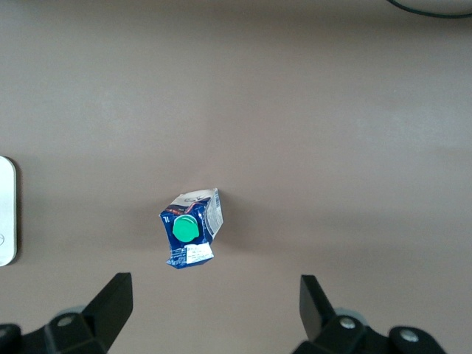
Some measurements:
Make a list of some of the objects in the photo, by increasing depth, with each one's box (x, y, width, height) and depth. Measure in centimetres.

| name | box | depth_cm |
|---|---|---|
| blue milk carton | [159, 188, 64, 81] | 34.8 |
| white plastic device | [0, 156, 16, 110] | 54.5 |

